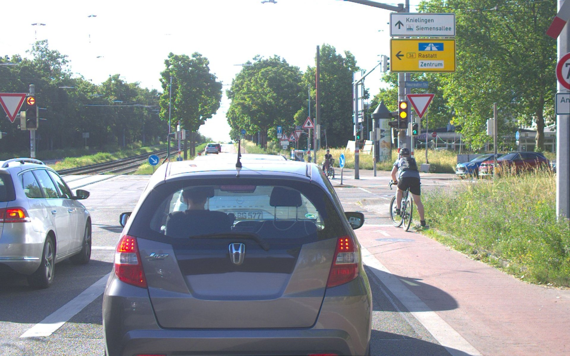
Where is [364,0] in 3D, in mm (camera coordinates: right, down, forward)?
(2363, -4998, 29413)

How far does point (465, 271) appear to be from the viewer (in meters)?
14.0

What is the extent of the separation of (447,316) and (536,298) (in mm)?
1768

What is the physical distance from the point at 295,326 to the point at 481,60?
71452 millimetres

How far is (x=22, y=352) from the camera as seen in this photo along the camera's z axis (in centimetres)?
798

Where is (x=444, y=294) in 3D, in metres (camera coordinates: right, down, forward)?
(1.85, 1.37, 11.64)

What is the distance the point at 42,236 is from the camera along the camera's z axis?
11.3 metres

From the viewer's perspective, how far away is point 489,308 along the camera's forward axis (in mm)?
10570

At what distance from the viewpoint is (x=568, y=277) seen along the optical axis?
488 inches

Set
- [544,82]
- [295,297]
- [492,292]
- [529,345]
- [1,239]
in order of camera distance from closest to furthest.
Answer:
[295,297], [529,345], [1,239], [492,292], [544,82]

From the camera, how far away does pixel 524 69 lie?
245ft

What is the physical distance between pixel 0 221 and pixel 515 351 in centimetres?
574

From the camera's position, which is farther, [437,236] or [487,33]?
[487,33]

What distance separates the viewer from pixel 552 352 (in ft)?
26.9

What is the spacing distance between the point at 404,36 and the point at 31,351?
23095 mm

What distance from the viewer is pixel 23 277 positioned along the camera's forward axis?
11.8 metres

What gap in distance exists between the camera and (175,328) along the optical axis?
5.91 metres

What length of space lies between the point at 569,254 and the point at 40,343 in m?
7.37

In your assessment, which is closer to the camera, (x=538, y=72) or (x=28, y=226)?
(x=28, y=226)

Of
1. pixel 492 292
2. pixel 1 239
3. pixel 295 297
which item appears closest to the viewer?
pixel 295 297

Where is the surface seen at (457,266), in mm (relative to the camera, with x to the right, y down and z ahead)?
(2521, 1321, 14727)

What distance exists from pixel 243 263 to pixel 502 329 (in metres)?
4.20

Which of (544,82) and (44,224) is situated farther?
(544,82)
